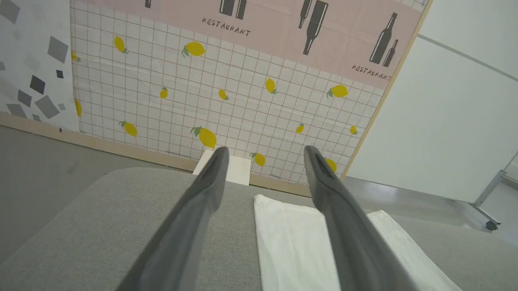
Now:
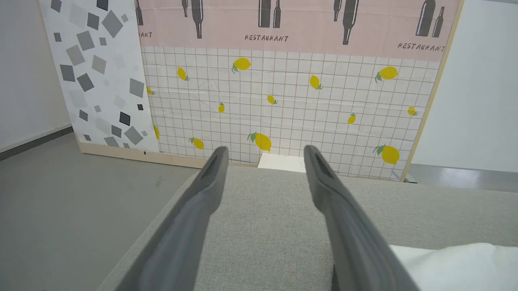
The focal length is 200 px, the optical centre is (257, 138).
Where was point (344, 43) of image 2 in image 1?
[305, 52]
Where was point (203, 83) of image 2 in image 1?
[145, 60]
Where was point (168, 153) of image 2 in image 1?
[92, 135]
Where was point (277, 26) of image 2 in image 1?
[240, 17]
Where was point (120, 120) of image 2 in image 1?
[31, 86]
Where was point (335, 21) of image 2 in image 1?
[299, 28]
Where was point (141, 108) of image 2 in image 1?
[60, 75]
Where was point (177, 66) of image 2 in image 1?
[114, 33]
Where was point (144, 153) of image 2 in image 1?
[60, 130]
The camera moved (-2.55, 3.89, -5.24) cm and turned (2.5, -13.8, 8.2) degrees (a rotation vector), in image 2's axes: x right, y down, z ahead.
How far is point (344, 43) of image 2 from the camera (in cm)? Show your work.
In image 1: (305, 52)
Lens distortion: small
Without the rotation = (305, 52) rotated by (-2.5, 13.8, -8.2) degrees = (345, 46)
Parallax in y = 46 − 43 = 3 px, too small to triangulate
Depth by eye ≈ 77.2 cm
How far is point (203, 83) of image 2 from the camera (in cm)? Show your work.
In image 1: (145, 60)
Lens distortion: small
Without the rotation = (145, 60) rotated by (-2.5, 13.8, -8.2) degrees = (195, 89)
Parallax in x = 195 − 203 = -8 px, too small to triangulate
Depth by eye ≈ 92.4 cm
